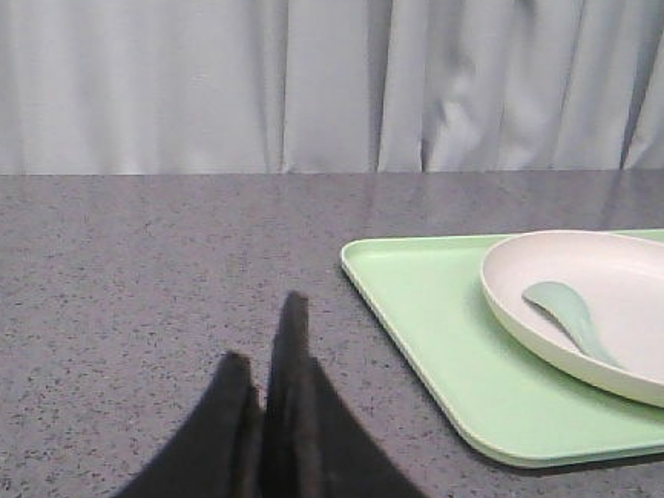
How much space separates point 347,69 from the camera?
30.16 inches

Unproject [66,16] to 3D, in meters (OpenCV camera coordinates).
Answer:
(-0.243, -0.214, 0.674)

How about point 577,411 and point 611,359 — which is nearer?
point 577,411

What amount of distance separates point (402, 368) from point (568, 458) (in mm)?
113

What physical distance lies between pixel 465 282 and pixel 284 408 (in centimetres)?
50.1

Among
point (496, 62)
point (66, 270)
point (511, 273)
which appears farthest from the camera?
point (496, 62)

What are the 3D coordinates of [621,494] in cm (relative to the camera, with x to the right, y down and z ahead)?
(14.6, 12.4, 39.8)

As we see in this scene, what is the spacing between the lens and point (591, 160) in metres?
0.918

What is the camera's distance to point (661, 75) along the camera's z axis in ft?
2.927

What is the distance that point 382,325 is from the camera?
1.722ft

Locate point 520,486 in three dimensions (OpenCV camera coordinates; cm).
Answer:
(9.5, 12.0, 39.3)

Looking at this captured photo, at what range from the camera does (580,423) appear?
1.458 ft

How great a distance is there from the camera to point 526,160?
88.6cm

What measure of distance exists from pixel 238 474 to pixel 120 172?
2.304ft

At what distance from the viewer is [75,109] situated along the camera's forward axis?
0.712 meters

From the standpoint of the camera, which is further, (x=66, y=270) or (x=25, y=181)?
(x=25, y=181)

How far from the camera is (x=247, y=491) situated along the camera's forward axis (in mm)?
90

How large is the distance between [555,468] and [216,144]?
1.588 ft

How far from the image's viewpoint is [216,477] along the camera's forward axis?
81 millimetres

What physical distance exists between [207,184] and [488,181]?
0.309 meters

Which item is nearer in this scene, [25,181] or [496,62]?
[25,181]

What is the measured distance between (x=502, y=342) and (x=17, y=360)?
312mm

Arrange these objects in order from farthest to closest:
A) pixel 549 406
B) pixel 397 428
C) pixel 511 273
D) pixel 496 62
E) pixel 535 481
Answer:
pixel 496 62
pixel 511 273
pixel 549 406
pixel 397 428
pixel 535 481
